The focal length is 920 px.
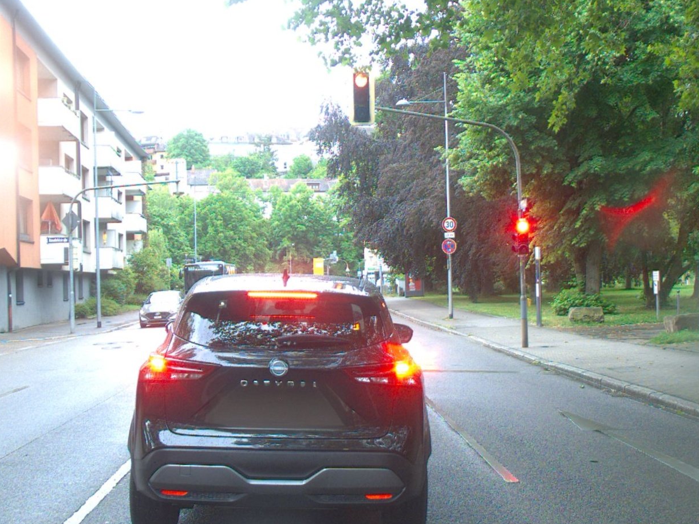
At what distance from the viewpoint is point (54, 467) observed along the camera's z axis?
26.0ft

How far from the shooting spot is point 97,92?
4997cm

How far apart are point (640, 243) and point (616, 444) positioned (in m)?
25.8

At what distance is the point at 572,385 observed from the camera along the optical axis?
50.5 feet

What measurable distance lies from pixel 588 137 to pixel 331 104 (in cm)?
3143

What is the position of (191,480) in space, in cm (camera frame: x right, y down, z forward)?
(-86, 113, 497)

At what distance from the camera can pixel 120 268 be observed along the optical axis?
5492 cm

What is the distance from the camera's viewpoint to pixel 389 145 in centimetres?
5910

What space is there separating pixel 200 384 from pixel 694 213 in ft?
99.4

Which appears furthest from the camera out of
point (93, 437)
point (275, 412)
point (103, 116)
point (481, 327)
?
point (103, 116)

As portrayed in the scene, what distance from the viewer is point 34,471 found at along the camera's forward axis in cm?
774

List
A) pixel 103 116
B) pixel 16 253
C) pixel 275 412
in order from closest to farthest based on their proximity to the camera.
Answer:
pixel 275 412
pixel 16 253
pixel 103 116

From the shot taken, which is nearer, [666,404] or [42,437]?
[42,437]

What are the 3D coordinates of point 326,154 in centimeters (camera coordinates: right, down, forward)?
(-161, -716, 6489)

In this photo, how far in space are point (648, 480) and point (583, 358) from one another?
1200 cm

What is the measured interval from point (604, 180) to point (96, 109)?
32.1m

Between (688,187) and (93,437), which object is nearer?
(93,437)

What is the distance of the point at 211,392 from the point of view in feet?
16.7

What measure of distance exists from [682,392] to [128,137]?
56317mm

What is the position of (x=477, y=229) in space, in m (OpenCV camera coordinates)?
(7.64, -1.86, 55.52)

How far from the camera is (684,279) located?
3673 centimetres

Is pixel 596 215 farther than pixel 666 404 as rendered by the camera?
Yes

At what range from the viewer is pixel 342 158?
208 ft
